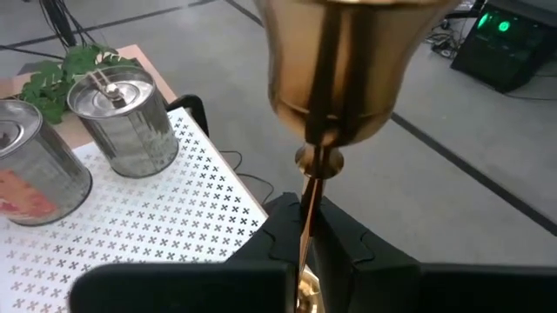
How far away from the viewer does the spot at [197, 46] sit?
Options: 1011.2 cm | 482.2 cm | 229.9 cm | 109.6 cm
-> 229.9 cm
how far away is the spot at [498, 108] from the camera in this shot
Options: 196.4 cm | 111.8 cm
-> 196.4 cm
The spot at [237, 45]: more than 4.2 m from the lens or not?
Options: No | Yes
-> No
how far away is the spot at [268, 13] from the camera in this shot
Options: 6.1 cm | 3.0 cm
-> 6.1 cm
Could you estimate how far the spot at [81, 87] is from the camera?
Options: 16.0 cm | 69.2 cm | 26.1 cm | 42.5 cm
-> 26.1 cm
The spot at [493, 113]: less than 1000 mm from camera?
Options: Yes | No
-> No
